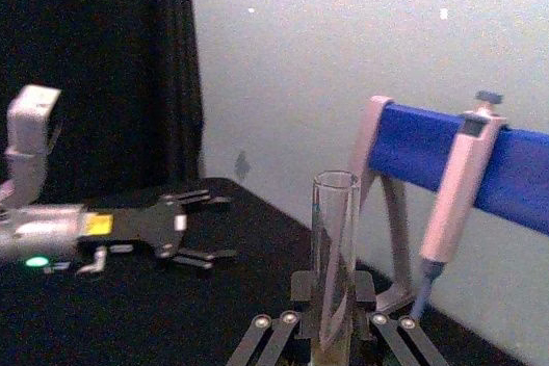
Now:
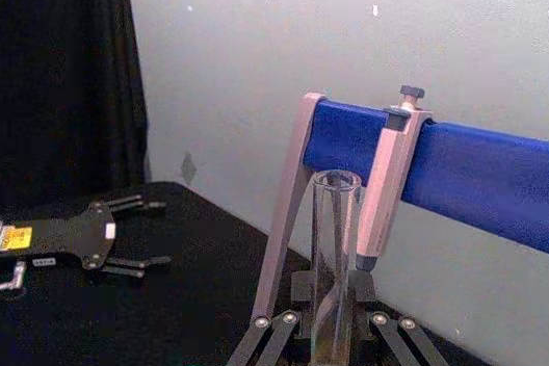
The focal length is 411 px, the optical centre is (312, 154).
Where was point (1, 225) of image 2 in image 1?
[86, 211]
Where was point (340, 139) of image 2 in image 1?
[409, 143]
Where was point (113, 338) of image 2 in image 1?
[180, 323]
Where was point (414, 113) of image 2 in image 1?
[491, 119]
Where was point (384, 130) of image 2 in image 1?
[458, 135]
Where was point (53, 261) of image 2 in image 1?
[130, 248]
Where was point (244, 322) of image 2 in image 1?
hidden
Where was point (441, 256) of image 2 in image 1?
[503, 264]
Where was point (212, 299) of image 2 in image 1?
[270, 293]
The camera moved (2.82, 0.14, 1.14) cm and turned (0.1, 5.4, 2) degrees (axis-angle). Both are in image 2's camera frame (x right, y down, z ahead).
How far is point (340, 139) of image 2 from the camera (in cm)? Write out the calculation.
Same point in image 1: (409, 143)
Lens distortion: small
Without the rotation = (409, 143) rotated by (-0.1, -5.4, -2) degrees = (368, 141)
Shift in x = 368 - 340 = 28 px
Pixels from centre = 368 - 312 = 56 px
Depth = (focal length · move right - pixels from centre · move ahead) / shift = (411 · 2.82 - 56 · 1.14) / 28 = (1159.02 - 63.84) / 28 = 1095.18 / 28 = 39.1 cm
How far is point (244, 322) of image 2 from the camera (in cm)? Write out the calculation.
Same point in image 1: hidden, so can't triangulate
Estimated depth ≈ 48.4 cm
